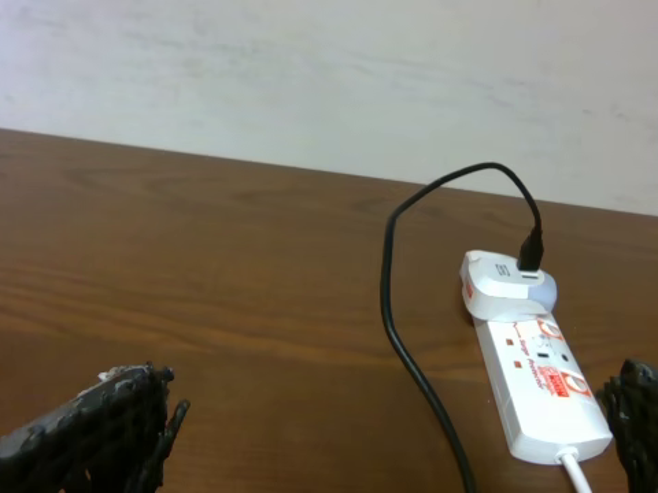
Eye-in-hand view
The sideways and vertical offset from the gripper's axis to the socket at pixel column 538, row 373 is 10.4 cm to the right and 13.0 cm down.
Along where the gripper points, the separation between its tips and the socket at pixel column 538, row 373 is 16.2 cm.
